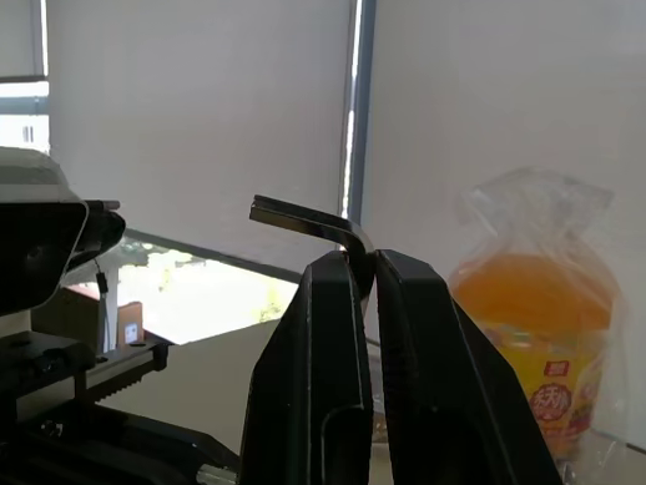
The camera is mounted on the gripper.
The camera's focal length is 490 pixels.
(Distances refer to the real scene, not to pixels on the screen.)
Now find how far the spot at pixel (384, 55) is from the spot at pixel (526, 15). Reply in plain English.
Roughly 21.1 centimeters in a straight line.

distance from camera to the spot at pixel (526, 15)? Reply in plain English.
Depth: 61.6 centimeters.

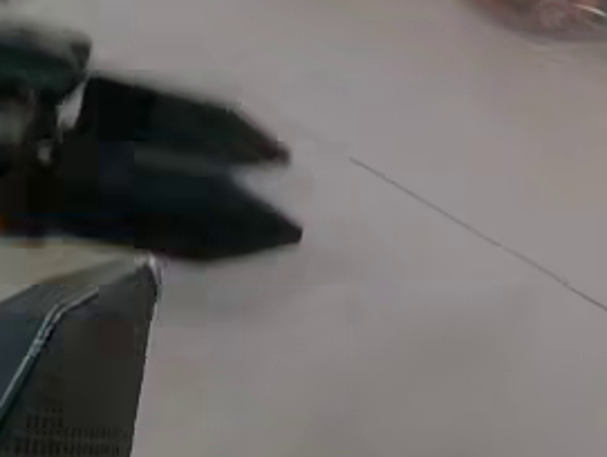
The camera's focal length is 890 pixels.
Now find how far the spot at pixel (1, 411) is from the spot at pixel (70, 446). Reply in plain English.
Roughly 1.1 centimeters in a straight line.

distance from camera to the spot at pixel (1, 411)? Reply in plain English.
Depth: 6.6 centimeters.

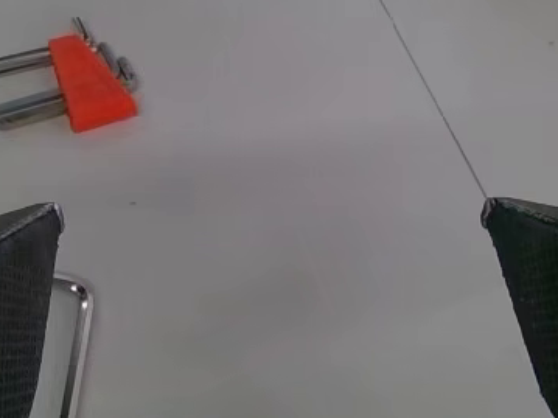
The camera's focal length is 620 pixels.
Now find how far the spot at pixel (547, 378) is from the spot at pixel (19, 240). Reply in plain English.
Roughly 7.5 centimeters in a straight line.

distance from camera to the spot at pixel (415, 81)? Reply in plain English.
Depth: 36.4 centimeters.

